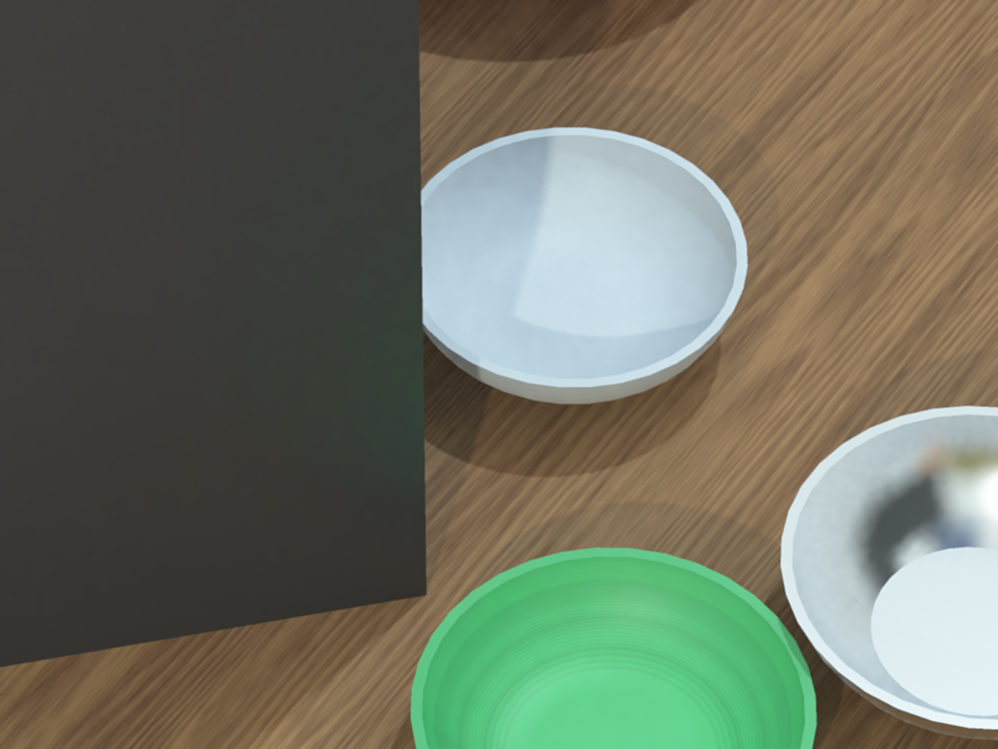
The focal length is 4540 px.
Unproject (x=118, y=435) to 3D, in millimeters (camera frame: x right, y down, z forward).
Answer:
(-98, 16, 1168)

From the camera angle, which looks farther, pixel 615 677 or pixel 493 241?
pixel 493 241

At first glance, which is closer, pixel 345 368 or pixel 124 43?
pixel 124 43

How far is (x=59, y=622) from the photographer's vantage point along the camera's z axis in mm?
1221

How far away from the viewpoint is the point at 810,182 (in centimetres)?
134.8

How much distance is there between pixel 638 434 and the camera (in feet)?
4.214

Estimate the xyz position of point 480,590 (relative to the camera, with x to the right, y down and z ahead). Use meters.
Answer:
(-0.005, 0.058, 1.216)

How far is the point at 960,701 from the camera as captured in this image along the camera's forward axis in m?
1.219

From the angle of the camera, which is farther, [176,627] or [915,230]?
[915,230]

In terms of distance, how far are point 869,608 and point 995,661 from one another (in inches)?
1.47

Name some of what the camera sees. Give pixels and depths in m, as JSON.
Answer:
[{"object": "bowl", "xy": [577, 264], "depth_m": 1.321}]

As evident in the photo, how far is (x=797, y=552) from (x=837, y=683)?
0.038 m

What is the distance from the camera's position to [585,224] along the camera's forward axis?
132.7cm

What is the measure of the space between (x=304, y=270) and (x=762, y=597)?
186 millimetres

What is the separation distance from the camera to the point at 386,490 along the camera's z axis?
1.209 m

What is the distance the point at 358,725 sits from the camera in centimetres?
121.8

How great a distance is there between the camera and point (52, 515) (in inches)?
46.72

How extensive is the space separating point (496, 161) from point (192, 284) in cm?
20.7
